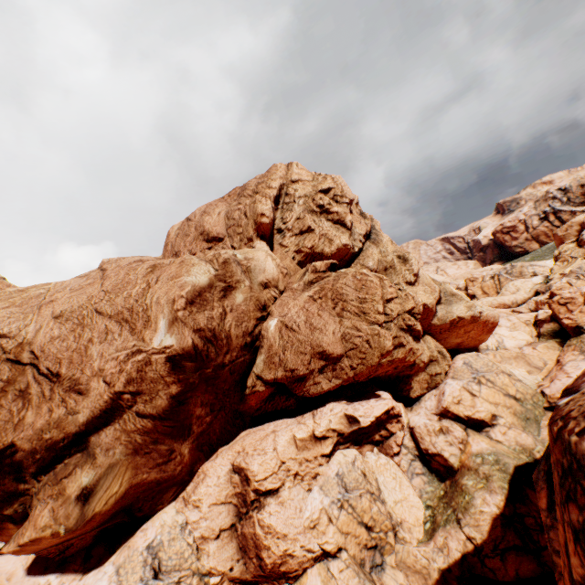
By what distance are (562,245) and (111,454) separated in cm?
5558

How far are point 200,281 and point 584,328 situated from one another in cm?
3340

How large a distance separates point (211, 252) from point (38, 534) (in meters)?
16.8

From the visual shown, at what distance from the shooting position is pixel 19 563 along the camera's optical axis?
15.8 meters

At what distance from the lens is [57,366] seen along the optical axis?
14938 mm

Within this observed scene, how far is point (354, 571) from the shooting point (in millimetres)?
16766

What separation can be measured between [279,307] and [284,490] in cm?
1204

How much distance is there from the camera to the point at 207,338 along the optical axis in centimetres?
1756

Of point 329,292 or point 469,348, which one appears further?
point 469,348

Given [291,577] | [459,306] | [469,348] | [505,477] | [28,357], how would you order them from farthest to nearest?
[469,348]
[459,306]
[505,477]
[291,577]
[28,357]

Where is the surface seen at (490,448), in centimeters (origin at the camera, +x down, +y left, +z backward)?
(1087, -1381, -2041)

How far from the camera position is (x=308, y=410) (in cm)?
2303

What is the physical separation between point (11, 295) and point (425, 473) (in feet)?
104

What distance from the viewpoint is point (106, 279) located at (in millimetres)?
17734

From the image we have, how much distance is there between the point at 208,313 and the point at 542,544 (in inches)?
880

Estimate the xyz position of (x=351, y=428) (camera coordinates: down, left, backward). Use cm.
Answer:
(980, -425, -2111)

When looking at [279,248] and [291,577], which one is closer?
[291,577]

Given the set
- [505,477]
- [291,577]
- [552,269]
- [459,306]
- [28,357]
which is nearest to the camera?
[28,357]

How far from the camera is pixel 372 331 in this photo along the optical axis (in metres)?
21.2

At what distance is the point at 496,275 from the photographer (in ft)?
192

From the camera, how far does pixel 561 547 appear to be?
707 centimetres

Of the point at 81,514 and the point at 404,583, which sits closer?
the point at 81,514

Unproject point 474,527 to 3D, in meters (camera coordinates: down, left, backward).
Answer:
(14.13, -10.95, -17.56)
